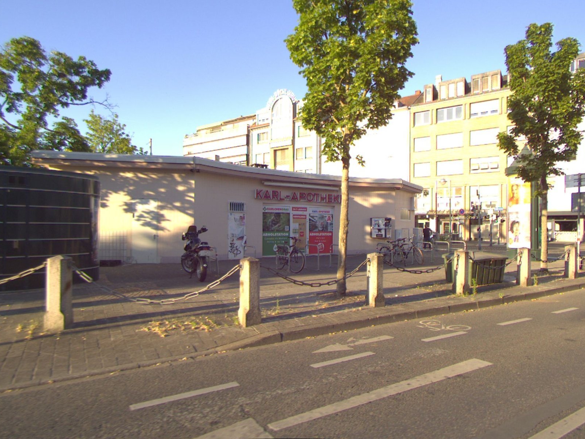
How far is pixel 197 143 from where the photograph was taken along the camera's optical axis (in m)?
68.6

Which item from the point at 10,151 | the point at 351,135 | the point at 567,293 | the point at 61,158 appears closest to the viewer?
the point at 351,135

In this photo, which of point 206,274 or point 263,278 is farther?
point 206,274

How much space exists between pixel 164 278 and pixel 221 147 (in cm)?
5793

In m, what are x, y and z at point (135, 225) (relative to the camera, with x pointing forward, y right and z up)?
(13.87, -6.06, -0.23)

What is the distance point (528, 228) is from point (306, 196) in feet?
34.9

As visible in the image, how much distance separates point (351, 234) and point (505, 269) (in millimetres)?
8443

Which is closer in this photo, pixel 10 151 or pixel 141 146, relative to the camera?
pixel 10 151

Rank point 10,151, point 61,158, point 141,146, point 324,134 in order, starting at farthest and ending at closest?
point 141,146, point 10,151, point 61,158, point 324,134

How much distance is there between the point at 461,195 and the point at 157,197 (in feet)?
127

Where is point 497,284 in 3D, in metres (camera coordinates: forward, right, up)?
(9.66, 5.51, -1.67)

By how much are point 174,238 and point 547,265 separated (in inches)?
562

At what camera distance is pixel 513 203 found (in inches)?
686

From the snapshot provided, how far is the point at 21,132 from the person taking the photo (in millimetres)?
17694

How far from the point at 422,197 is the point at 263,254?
112 ft

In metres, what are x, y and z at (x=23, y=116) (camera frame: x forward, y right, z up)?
(16.88, -12.60, 4.62)

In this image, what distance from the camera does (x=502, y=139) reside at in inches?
534

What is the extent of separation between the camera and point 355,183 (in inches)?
774

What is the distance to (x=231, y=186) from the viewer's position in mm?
15866

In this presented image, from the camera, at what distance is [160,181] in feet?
46.2

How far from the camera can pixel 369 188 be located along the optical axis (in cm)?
1990

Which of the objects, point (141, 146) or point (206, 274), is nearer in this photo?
point (206, 274)

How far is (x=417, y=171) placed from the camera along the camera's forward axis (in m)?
46.0
